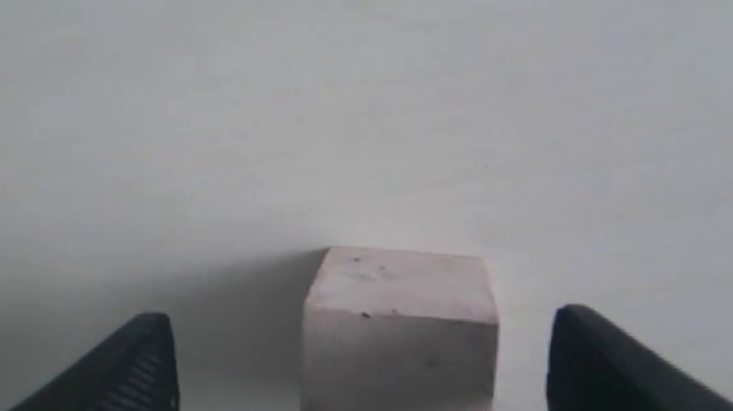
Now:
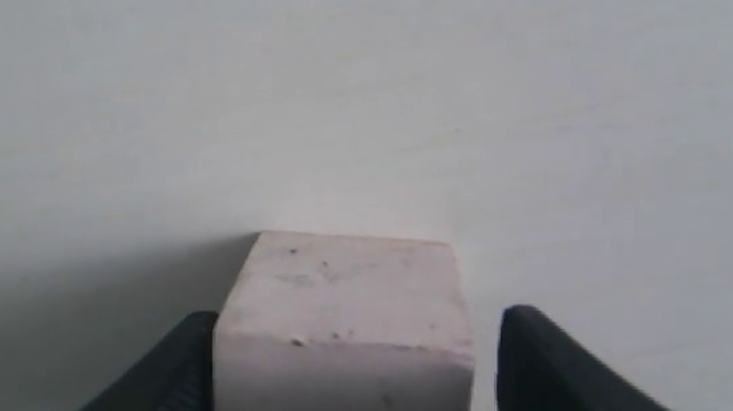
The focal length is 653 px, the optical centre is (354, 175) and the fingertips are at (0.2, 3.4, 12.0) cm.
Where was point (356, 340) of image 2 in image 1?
[410, 315]
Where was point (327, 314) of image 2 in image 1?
[386, 299]
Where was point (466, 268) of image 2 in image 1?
[495, 275]
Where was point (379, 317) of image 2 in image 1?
[427, 302]
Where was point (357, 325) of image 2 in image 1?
[410, 306]
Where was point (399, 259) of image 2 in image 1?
[440, 266]
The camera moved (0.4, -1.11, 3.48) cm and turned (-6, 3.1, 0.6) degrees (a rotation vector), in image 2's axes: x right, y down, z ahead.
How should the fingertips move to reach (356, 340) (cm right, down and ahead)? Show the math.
In image 1: (410, 315)
Lens distortion: small
Corrected for the turn = (410, 315) rotated by (6, -3.1, -0.6) degrees = (375, 244)
Parallax in y = 244 − 340 = -96 px
Pixels from centre = 244 − 175 = 69 px
Depth = (focal length × move down − pixels from centre × move ahead) / parallax = (653 × (-1.11) − 69 × 3.48) / (-96) = (-724.83 − 240.12) / (-96) = -964.95 / (-96) = 10.1 cm
Right of the camera = (x − centre x) × depth / focal length = (356 − 354) × 10.1 / 653 = 0.0 cm
Down from the camera = (y − centre y) × depth / focal length = (340 − 175) × 10.1 / 653 = 2.6 cm
Offset = (right, down, depth) − fingertips = (0.0, 2.6, 10.1) − (0.2, 3.4, 12.0) = (-0.2, -0.8, -1.9) cm
Is that point where the fingertips would close? maybe
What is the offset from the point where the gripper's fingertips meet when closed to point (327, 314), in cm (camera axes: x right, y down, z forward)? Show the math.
In image 1: (386, 299)
Lens distortion: small
Corrected for the turn = (386, 299) rotated by (6, -3.1, -0.6) degrees = (351, 229)
Parallax in y = 229 − 314 = -85 px
Pixels from centre = 229 − 175 = 54 px
Depth = (focal length × move down − pixels from centre × move ahead) / parallax = (653 × (-1.11) − 54 × 3.48) / (-85) = (-724.83 − 187.92) / (-85) = -912.75 / (-85) = 10.7 cm
Right of the camera = (x − centre x) × depth / focal length = (327 − 354) × 10.7 / 653 = -0.4 cm
Down from the camera = (y − centre y) × depth / focal length = (314 − 175) × 10.7 / 653 = 2.3 cm
Offset = (right, down, depth) − fingertips = (-0.4, 2.3, 10.7) − (0.2, 3.4, 12.0) = (-0.6, -1.1, -1.3) cm
Is that point where the fingertips would close? maybe
